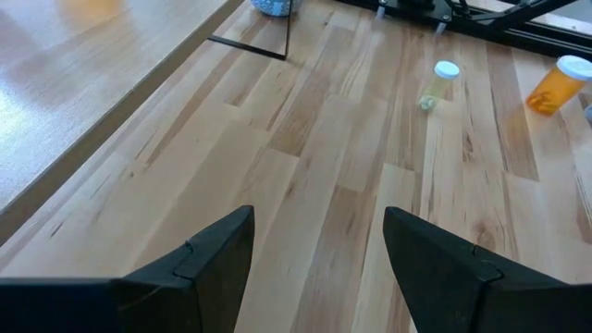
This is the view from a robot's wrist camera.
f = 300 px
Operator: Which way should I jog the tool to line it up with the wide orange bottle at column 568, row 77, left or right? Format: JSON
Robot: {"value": "right"}
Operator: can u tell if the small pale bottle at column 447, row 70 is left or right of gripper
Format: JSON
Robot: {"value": "right"}
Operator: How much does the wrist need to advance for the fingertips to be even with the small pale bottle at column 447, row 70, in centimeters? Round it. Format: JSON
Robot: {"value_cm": 26}
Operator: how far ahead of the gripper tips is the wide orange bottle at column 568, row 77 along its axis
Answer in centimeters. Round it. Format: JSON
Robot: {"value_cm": 29}
